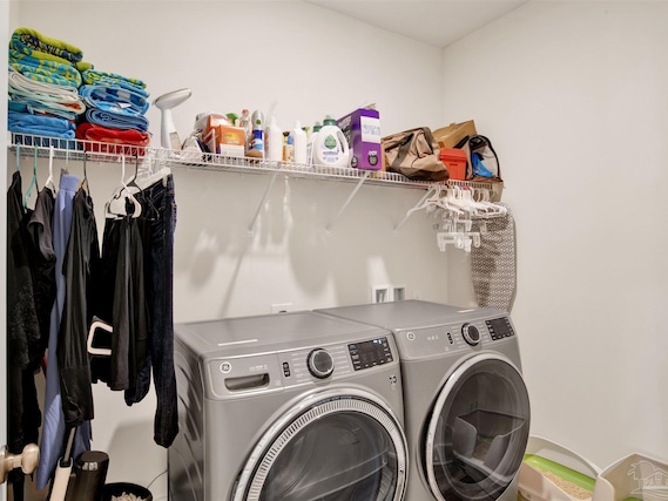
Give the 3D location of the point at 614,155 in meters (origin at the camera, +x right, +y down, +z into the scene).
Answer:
(1.31, -0.45, 1.99)

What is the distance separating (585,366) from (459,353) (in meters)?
0.96

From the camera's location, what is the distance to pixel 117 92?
1370 millimetres

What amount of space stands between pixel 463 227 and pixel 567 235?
555 millimetres

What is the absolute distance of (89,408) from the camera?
112cm

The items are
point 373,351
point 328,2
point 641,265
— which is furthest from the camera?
point 328,2

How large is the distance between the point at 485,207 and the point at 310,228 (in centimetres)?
96

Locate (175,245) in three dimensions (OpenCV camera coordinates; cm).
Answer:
(-71, -2, 181)

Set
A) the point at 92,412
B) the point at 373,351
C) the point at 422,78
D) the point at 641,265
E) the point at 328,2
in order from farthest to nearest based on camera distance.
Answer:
the point at 422,78 → the point at 328,2 → the point at 641,265 → the point at 373,351 → the point at 92,412

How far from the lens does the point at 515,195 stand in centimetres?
240

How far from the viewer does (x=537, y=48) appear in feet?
7.49

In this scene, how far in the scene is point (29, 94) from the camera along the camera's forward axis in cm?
121

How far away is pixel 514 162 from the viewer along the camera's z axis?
2.40 meters

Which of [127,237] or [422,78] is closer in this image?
[127,237]

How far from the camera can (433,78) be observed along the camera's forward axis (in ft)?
9.10

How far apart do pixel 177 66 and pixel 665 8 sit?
2.13m

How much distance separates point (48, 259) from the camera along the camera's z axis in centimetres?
109

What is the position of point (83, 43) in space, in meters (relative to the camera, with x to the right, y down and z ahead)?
(-1.02, -0.84, 1.63)

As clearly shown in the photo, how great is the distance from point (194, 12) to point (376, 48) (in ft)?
3.58

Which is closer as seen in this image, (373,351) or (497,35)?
(373,351)

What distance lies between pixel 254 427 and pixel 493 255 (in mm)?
1800

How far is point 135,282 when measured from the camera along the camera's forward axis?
1.25m

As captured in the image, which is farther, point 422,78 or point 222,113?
point 422,78
